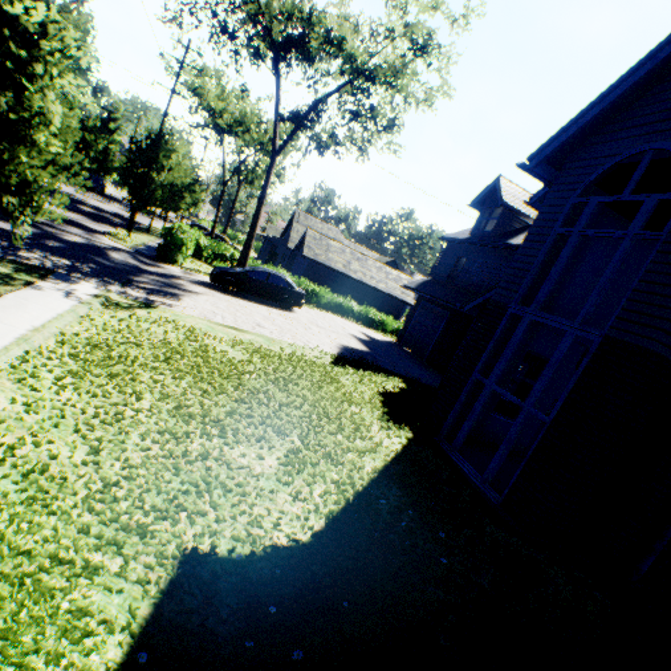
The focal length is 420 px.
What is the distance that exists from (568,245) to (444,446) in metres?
4.96

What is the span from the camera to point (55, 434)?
5678 mm

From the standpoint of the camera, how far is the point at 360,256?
1573 inches

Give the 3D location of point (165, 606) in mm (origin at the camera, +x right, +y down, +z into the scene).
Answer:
(-1653, 2630, 3875)

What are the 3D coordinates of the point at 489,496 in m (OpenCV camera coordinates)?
(2.93, 3.10, 8.15)

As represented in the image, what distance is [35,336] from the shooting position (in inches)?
314

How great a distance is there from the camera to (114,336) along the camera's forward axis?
32.8ft

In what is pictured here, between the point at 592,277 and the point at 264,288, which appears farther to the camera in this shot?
the point at 264,288

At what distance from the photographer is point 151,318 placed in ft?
40.8

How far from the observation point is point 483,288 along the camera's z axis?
847 inches

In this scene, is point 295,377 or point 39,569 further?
point 295,377

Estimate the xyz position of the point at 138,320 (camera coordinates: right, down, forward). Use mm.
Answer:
(-5473, -401, 11474)

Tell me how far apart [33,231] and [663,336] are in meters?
20.1

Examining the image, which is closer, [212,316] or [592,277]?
[592,277]

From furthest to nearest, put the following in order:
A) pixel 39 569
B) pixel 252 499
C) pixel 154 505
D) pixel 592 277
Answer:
1. pixel 592 277
2. pixel 252 499
3. pixel 154 505
4. pixel 39 569

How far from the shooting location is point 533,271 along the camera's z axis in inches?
380

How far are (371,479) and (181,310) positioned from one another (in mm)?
9575

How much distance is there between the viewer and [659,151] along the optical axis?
807 centimetres

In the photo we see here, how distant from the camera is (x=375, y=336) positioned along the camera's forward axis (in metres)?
25.4

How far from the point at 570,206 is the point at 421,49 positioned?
2085 cm

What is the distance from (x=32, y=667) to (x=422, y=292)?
2303 cm

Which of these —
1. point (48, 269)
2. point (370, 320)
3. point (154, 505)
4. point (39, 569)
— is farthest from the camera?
point (370, 320)

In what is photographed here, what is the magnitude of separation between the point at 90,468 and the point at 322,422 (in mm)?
4935
